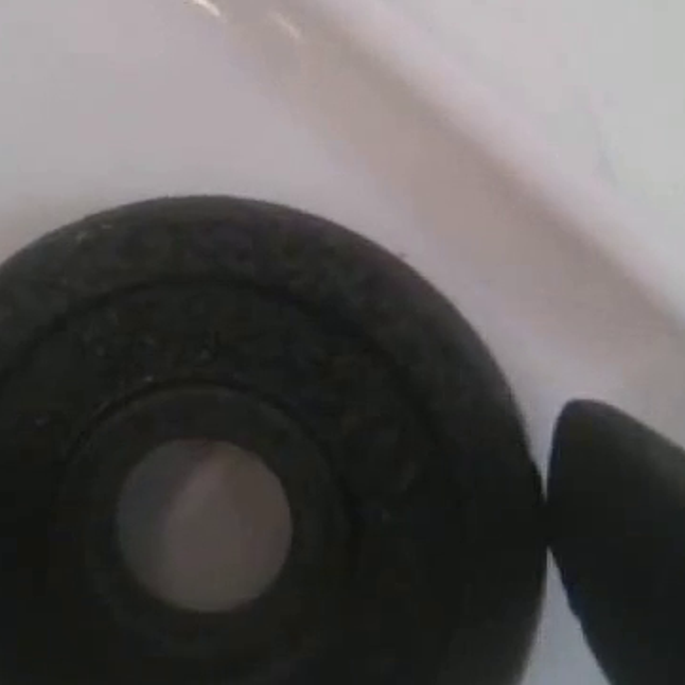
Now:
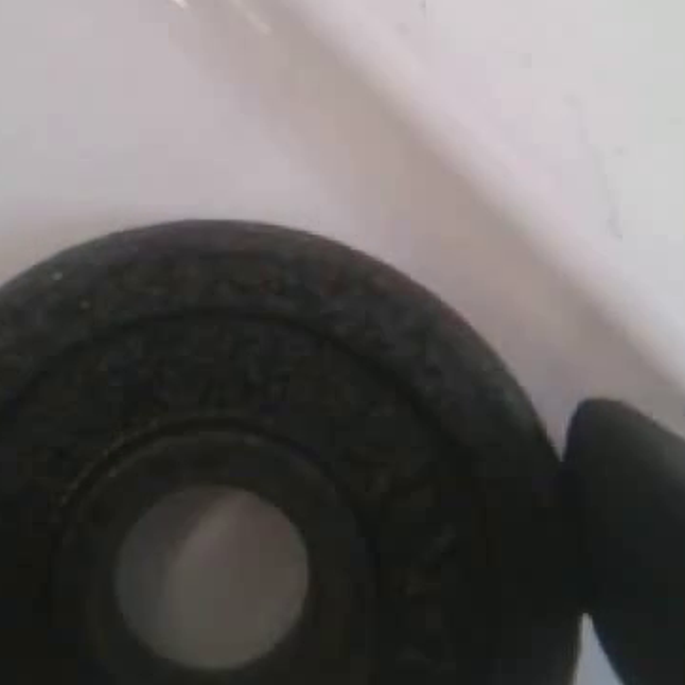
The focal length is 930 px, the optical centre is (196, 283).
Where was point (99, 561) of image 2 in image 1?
[97, 516]
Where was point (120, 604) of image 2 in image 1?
on the gripper
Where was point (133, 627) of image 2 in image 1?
on the gripper
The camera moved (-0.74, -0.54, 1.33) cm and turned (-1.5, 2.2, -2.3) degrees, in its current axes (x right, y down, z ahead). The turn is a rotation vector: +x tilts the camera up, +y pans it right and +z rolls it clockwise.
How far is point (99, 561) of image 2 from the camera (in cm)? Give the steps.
Same point in image 1: (97, 516)
Lens distortion: small
Corrected for the turn = (97, 516) rotated by (1.5, -2.2, 2.3) degrees = (53, 487)
Shift in y = 487 − 561 = -74 px
Pixels from centre = 487 − 283 = 204 px
Depth = (focal length × move down − pixels from centre × move ahead) ÷ shift = (930 × (-0.54) − 204 × 1.33) ÷ (-74) = (-502.2 − 271.32) ÷ (-74) = -773.52 ÷ (-74) = 10.5 cm
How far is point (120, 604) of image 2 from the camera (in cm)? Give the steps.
Same point in image 1: it moves with the camera, so can't triangulate
Depth by eye ≈ 8.2 cm
